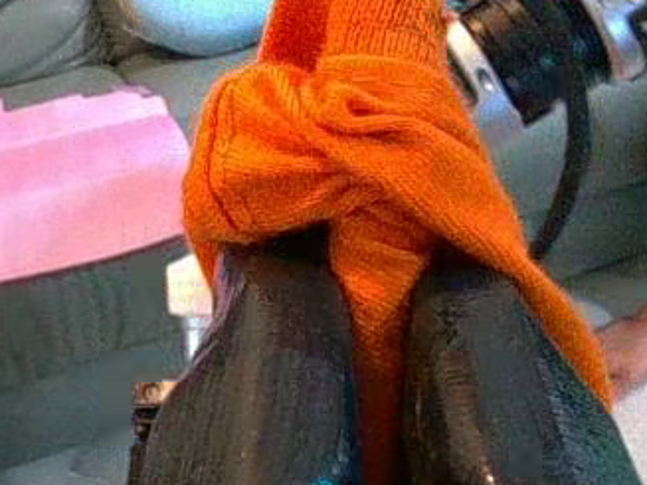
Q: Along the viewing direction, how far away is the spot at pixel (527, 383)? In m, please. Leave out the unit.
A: 0.07
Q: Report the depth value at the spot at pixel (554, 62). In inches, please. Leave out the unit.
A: 12
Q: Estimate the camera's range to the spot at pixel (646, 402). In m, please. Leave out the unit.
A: 1.11
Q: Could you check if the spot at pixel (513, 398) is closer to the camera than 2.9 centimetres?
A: no
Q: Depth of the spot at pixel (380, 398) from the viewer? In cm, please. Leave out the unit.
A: 8
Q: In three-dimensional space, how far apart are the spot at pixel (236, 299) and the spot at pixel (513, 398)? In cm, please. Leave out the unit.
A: 3
